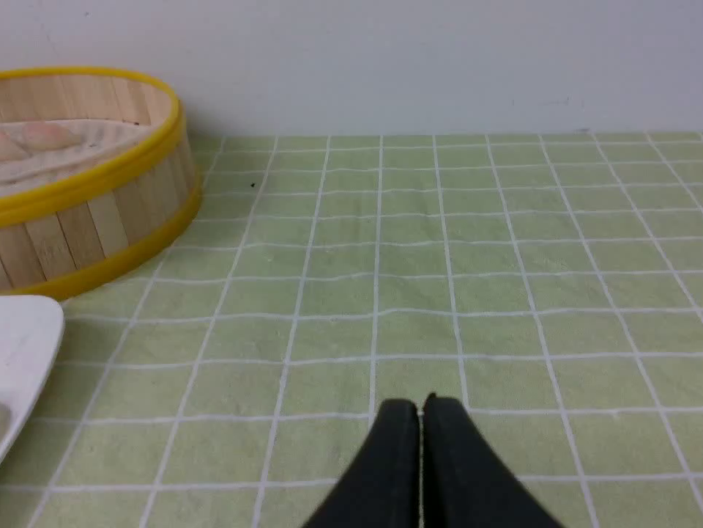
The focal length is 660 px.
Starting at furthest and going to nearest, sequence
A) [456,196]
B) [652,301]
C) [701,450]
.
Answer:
1. [456,196]
2. [652,301]
3. [701,450]

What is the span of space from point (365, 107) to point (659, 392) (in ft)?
1.208

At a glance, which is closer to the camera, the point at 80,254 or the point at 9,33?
the point at 80,254

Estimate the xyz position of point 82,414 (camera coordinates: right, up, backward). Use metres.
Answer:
(-0.133, -0.075, -0.340)

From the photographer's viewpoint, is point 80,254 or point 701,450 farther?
point 80,254

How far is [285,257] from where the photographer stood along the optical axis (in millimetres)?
449

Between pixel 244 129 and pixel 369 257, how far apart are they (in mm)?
236

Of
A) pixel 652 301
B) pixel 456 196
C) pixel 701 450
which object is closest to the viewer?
pixel 701 450

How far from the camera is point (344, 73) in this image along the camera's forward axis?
58.0 centimetres

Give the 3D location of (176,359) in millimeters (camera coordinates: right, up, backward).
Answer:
(-95, -52, -370)

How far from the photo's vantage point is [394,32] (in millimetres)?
556

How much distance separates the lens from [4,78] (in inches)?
22.75

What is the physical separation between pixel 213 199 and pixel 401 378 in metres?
0.245

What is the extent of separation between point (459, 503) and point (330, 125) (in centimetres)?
55.1

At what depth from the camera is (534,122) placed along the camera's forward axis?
0.590 metres

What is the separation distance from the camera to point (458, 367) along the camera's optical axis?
35.0 cm

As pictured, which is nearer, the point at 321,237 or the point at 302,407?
the point at 302,407

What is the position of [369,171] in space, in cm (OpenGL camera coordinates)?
(1.5, 7.6, -54.8)

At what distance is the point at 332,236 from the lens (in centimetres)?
46.9

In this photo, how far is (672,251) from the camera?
1.408ft

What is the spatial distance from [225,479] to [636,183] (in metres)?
0.382

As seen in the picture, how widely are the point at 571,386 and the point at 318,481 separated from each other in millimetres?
136

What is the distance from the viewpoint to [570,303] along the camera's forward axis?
0.390 metres
